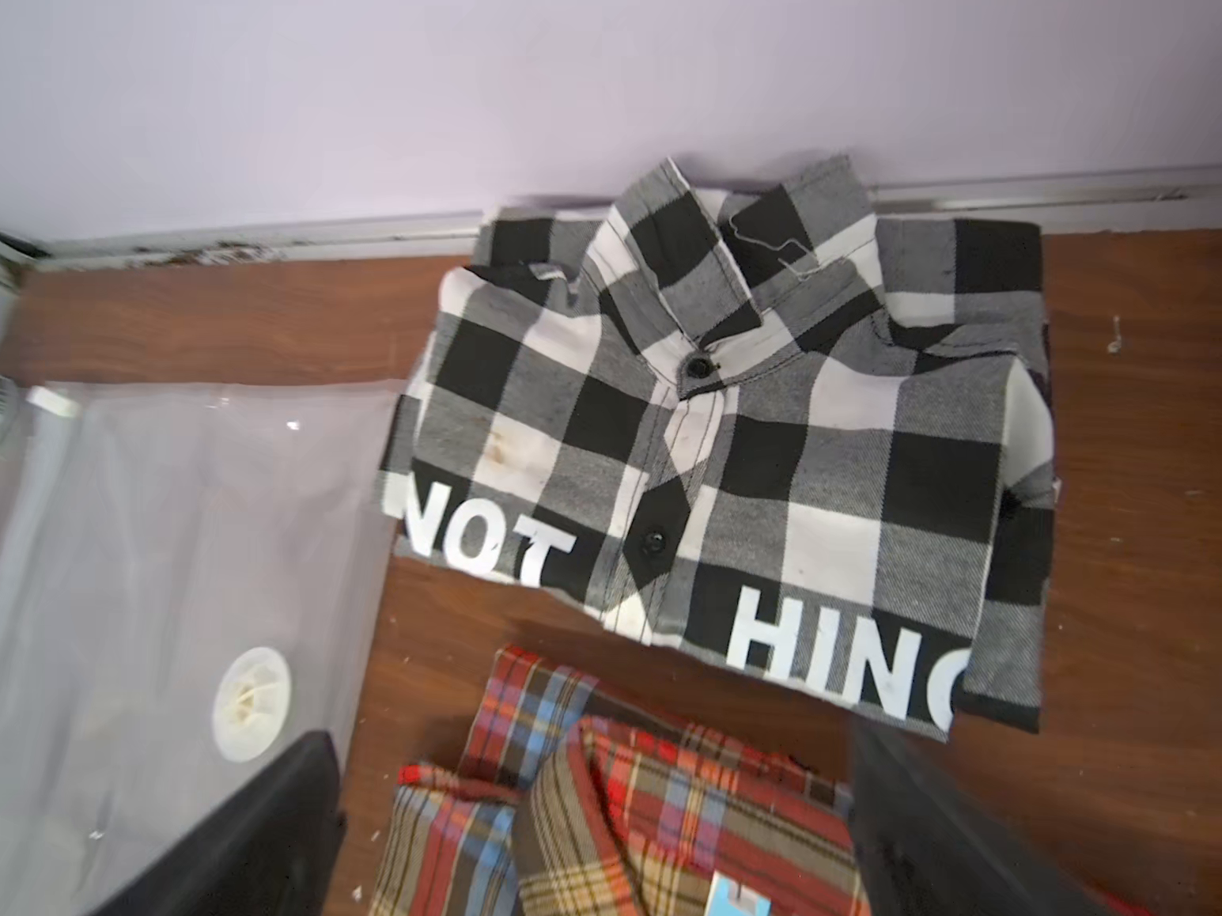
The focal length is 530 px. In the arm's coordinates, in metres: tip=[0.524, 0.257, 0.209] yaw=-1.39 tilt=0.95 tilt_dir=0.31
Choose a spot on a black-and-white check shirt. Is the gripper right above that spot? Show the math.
Black-and-white check shirt: pixel (736, 472)
Going straight down, the gripper lands at: (622, 751)
Gap right in the image ≈ 0.064 m
Gap up in the image ≈ 0.115 m
Image right, in the arm's axes = (cos(yaw), sin(yaw)) = (cos(-1.39), sin(-1.39)) = (0.180, -0.984)
Image up, in the arm's axes = (-sin(yaw), cos(yaw)) = (0.984, 0.180)
Move = gap right × image right + gap up × image up = 0.064 × (0.180, -0.984) + 0.115 × (0.984, 0.180) = (0.125, -0.042) m
Target = tip + move = (0.524, 0.257) + (0.125, -0.042) = (0.649, 0.215) m
Distance to move = √(0.125² + (-0.042)²) = 0.132 m
Lined up (within 0.02 m)? 0.132 ≥ 0.02, so no
